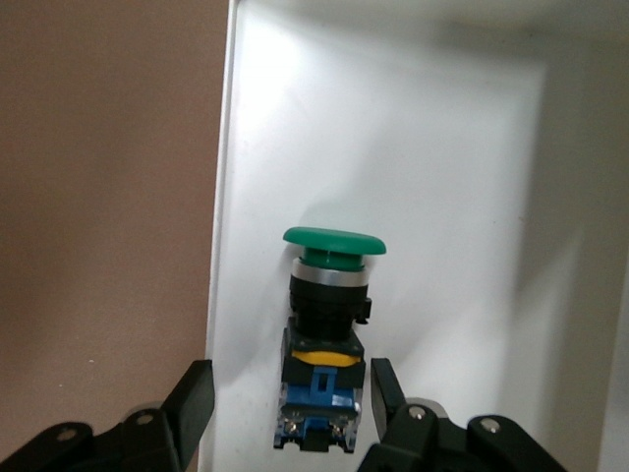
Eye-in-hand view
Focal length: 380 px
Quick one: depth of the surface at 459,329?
17.6 centimeters
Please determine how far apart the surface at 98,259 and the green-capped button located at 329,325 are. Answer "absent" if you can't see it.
17.3 centimeters
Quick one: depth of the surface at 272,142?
16.4 centimeters
